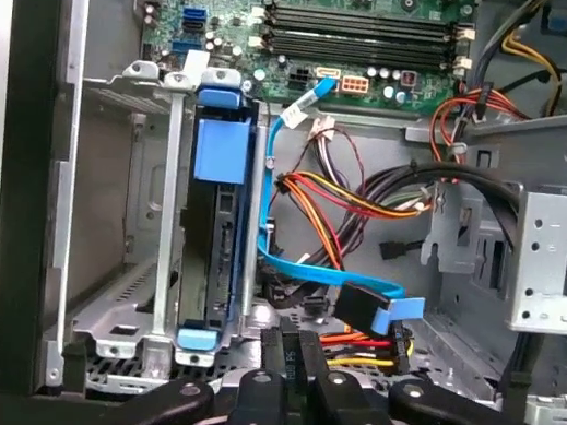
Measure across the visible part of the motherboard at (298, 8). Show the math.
Real span ≈ 24.5 cm
Opposite edges: (146, 0), (473, 18)
Span in pixels = √((473 − 146)² + (18 − 0)²) = 327 px
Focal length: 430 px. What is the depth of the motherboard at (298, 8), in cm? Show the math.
Depth = focal length × real span ÷ span in pixels = 430 × 24.5 ÷ 327 = 32.2 cm
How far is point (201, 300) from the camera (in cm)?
19.5
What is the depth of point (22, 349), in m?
0.18
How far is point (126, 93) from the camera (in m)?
0.22
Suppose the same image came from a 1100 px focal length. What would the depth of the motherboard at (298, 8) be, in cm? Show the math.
Depth = focal length × real span ÷ span in pixels = 1100 × 24.5 ÷ 327 = 82.4 cm
